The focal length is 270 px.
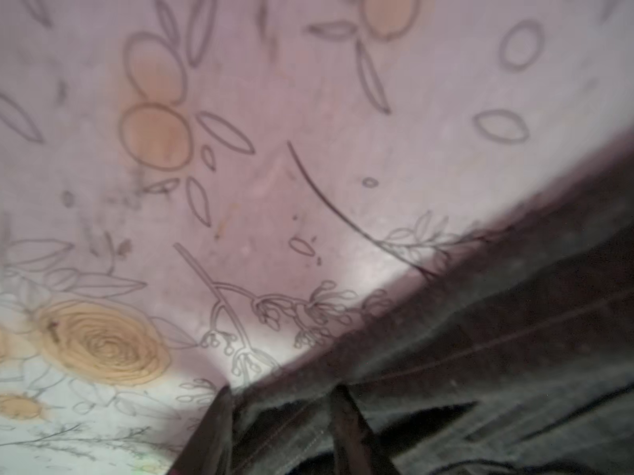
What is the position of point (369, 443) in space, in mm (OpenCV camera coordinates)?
(13, 49, 68)

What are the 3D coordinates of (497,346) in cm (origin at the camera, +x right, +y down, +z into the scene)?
(4.2, 2.5, 6.8)

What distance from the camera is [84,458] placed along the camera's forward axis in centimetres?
10.3

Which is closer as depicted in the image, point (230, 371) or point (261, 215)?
point (261, 215)

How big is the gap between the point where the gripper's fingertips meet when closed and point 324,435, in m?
0.020

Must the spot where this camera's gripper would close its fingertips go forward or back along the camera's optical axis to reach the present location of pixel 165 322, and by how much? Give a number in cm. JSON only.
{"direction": "back", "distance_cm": 2.5}

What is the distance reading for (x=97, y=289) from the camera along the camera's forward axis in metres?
0.058

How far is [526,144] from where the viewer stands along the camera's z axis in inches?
2.12

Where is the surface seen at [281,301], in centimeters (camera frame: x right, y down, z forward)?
(-1.0, 1.6, 6.7)

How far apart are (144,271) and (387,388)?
7.3cm

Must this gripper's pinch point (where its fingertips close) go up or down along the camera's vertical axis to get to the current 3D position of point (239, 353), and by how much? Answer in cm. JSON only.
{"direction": "up", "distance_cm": 2.2}

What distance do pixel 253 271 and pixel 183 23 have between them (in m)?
0.044

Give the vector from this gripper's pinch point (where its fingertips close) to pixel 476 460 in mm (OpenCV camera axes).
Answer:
(84, 41, 36)

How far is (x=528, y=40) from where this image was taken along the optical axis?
0.046m

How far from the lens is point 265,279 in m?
0.063

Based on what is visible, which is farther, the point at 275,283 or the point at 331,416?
the point at 331,416

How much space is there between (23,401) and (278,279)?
104mm

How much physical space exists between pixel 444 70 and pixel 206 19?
3.7 centimetres

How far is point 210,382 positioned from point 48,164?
0.071 metres

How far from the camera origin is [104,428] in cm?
9.1

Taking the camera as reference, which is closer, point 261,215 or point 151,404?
point 261,215

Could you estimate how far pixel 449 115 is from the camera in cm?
4.9

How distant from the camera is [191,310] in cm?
6.5

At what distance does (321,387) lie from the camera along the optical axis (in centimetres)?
8.2

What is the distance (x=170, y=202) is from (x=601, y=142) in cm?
8.0
